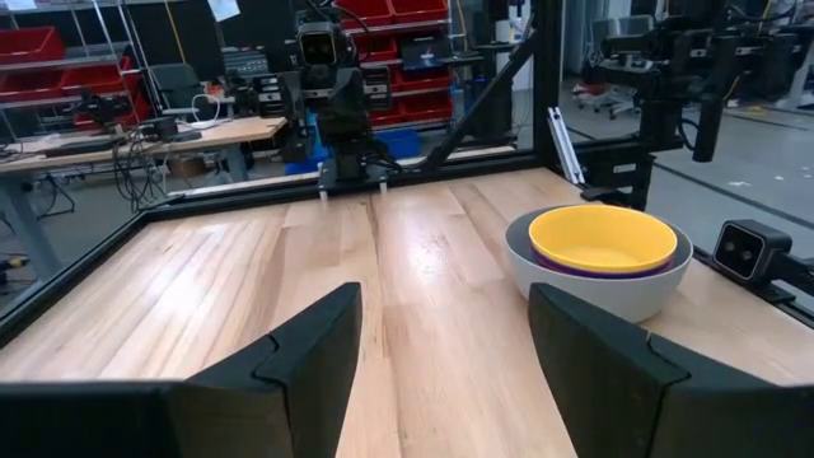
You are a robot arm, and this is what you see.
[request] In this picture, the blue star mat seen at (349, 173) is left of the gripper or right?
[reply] not in this picture
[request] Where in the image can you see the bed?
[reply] not in frame
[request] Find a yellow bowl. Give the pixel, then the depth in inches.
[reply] (602, 238), 15.7 inches
